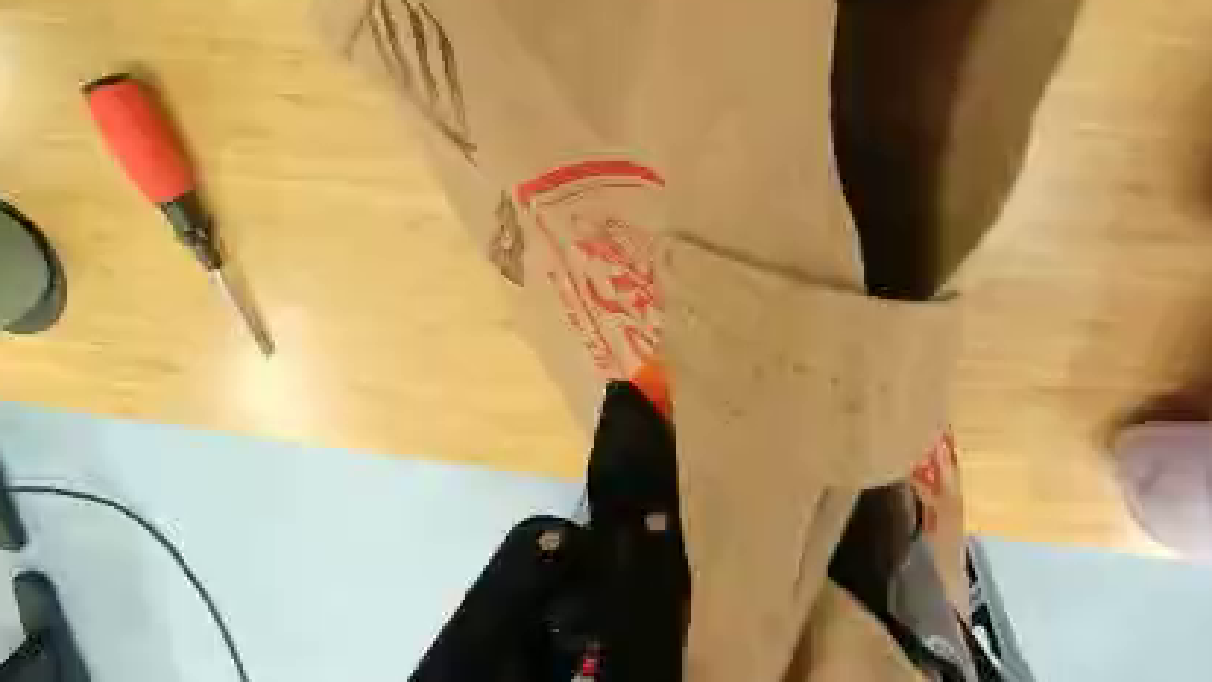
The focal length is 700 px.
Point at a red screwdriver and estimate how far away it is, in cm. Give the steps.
Location: (133, 124)
Endpoints: (106, 79), (270, 353)
Size in pixels = √((270 − 106)² + (353 − 79)²) = 319 px
Physical size ≈ 17.1 cm
Distance from the camera = focal length × physical size ÷ size in pixels = 700 × 17.1 ÷ 319 = 37.5 cm
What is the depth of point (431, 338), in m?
0.41
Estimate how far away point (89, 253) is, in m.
0.41
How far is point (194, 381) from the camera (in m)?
0.44
